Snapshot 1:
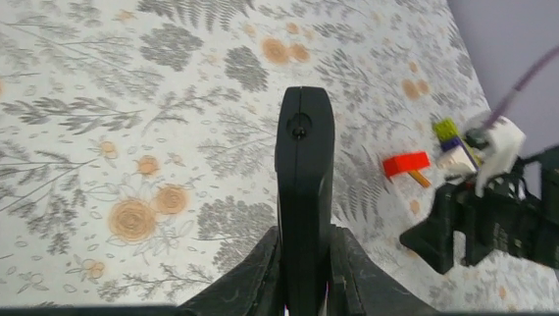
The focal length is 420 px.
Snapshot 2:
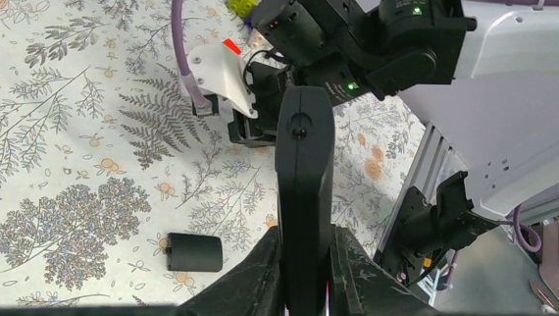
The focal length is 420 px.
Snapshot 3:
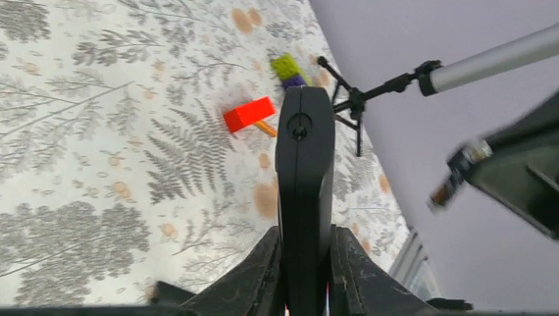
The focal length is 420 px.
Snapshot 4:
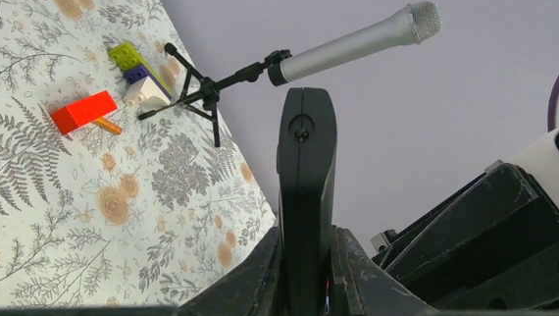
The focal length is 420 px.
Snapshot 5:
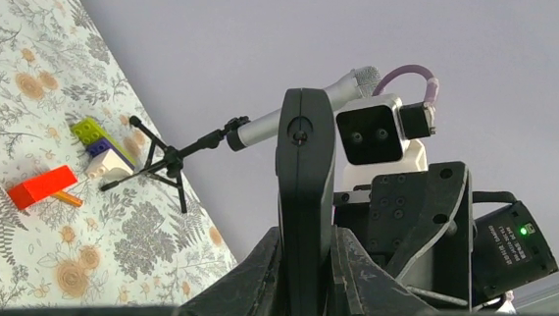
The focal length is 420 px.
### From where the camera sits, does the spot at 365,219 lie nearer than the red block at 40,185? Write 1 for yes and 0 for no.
1

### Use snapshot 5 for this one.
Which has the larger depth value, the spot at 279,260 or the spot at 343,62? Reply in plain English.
My answer is the spot at 343,62.

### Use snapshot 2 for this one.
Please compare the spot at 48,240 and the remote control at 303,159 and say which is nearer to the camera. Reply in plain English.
The remote control at 303,159, I think.

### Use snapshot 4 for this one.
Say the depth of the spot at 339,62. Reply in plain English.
Approximately 559 mm.

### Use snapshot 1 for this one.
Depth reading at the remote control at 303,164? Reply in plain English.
It's about 94 mm away.

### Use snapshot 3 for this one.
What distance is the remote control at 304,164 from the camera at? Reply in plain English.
Around 94 mm.

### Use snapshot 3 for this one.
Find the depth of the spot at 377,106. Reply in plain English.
Close to 835 mm.

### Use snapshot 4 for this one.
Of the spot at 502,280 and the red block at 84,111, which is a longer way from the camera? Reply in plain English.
That's the red block at 84,111.

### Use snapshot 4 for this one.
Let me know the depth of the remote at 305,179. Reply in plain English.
Maybe 92 mm.

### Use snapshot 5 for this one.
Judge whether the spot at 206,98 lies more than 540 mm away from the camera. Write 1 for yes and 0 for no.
1

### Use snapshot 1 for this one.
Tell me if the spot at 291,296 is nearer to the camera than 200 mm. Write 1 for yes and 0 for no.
1

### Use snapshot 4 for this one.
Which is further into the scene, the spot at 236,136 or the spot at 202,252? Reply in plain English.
The spot at 236,136, I'd say.

